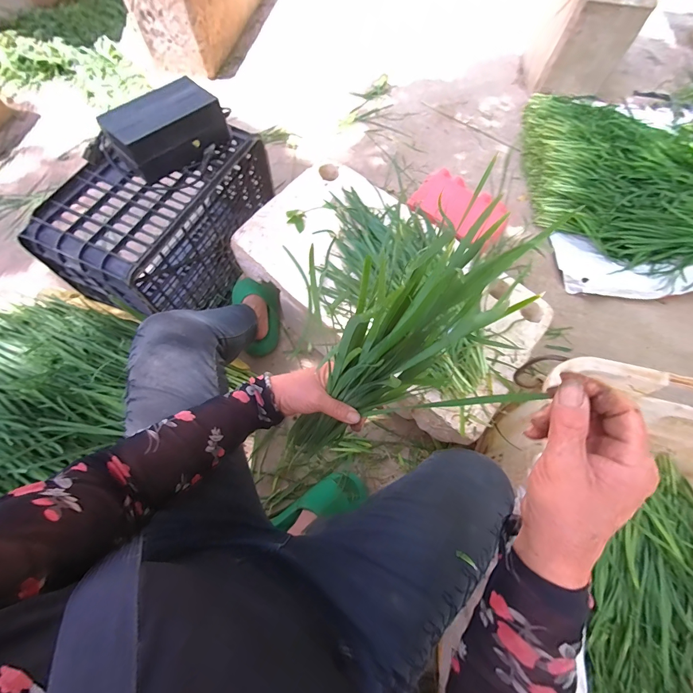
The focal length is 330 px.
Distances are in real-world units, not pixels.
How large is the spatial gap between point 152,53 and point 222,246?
1.111 m

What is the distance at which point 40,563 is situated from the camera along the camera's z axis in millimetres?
207

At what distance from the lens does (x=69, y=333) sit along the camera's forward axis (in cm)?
72.8

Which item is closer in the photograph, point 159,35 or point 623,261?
point 623,261

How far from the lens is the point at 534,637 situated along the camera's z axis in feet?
0.775

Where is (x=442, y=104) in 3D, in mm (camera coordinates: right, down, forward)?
(375, -948, 1311)

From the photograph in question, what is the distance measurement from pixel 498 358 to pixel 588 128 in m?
0.920

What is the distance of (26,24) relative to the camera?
1.330 m

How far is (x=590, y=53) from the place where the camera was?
1.143 m

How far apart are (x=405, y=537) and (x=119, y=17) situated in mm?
2170

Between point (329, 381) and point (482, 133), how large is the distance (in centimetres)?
130.9

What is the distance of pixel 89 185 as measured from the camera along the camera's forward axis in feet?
2.238

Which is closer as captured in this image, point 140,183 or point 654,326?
point 140,183

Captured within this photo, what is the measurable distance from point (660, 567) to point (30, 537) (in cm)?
96.1

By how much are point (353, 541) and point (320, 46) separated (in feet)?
6.196

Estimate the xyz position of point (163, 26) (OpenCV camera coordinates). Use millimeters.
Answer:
(-659, -1153, 1205)

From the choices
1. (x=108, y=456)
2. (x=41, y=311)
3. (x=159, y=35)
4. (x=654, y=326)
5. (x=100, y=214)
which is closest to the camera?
(x=108, y=456)

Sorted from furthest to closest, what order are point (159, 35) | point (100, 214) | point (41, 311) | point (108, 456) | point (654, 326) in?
point (159, 35), point (654, 326), point (41, 311), point (100, 214), point (108, 456)

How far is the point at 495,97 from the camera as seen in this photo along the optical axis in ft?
4.370

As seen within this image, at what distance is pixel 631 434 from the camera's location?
217mm

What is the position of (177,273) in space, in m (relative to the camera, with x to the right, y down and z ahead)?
(-0.361, -0.156, 0.714)

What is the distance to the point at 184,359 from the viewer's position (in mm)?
461

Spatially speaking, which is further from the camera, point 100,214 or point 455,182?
point 455,182
